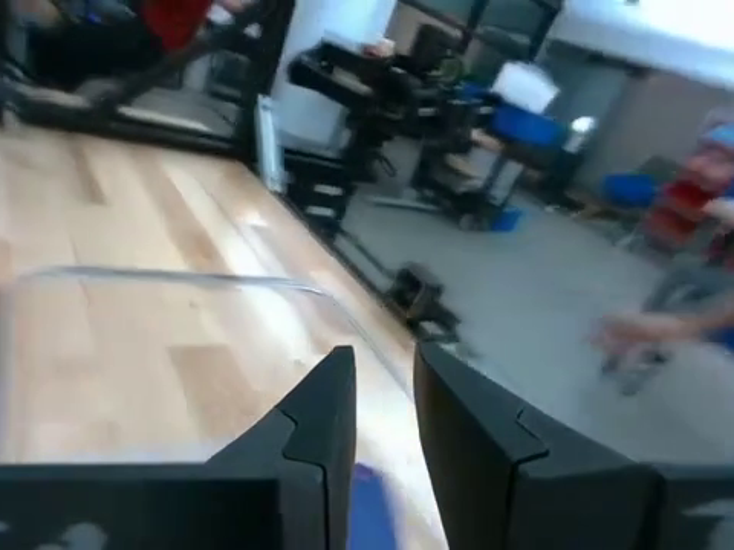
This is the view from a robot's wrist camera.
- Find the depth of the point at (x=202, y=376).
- 32.9 centimeters
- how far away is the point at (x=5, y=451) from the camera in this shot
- 23.0 centimeters
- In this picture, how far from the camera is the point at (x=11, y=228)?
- 39.2 centimeters
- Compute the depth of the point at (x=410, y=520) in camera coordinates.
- 29.4 centimeters
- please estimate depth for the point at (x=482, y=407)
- 7.4 centimeters
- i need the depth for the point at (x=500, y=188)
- 349.1 centimeters
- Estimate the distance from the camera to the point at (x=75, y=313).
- 33.4 centimeters
